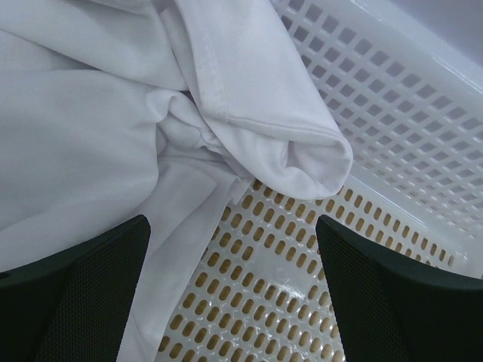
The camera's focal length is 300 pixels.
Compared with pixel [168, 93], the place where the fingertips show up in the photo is lower.
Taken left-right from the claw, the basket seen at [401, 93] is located 9 centimeters to the right.
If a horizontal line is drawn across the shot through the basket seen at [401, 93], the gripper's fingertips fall below it.
